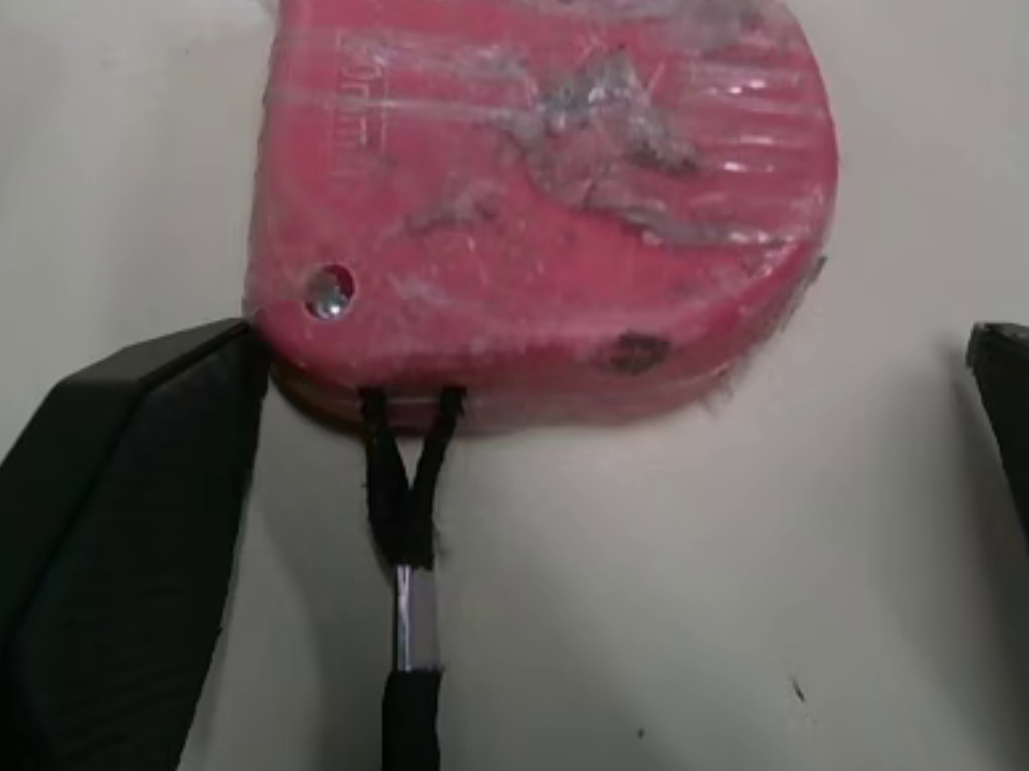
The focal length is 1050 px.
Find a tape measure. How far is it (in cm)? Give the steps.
Location: (552, 154)
Opposite edges: (257, 166), (835, 174)
Size in pixels = √((835 − 257)² + (174 − 166)²) = 578 px
Actual size ≈ 5.4 cm
Depth = focal length × actual size / size in pixels = 1050 × 5.4 / 578 = 9.8 cm
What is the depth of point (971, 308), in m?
0.107
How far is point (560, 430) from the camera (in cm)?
9.9
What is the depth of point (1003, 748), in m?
0.085
